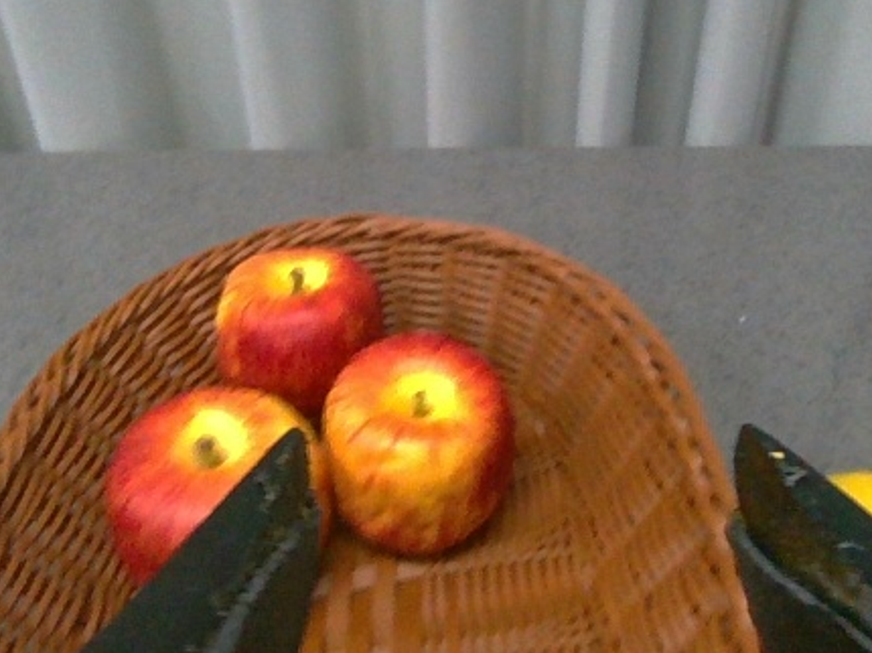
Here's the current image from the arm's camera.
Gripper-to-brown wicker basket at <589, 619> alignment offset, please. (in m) 0.043 metres right, 0.166 metres down.
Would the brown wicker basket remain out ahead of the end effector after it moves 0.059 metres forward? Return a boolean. True
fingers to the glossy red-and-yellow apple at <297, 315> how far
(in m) ~0.208 metres.
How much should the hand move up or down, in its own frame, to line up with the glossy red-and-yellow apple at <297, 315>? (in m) 0.097 metres down.
